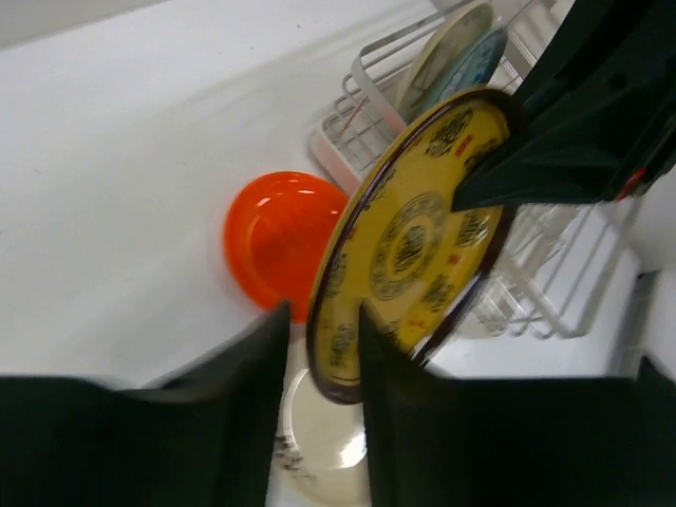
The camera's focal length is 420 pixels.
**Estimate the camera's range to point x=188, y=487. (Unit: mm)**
57 millimetres

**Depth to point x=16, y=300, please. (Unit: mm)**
289 millimetres

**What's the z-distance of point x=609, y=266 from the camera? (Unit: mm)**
430 millimetres

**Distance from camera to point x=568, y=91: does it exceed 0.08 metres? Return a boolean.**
True

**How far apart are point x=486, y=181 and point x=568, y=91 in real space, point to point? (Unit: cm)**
5.3 centimetres

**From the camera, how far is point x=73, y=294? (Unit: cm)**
30.6 centimetres

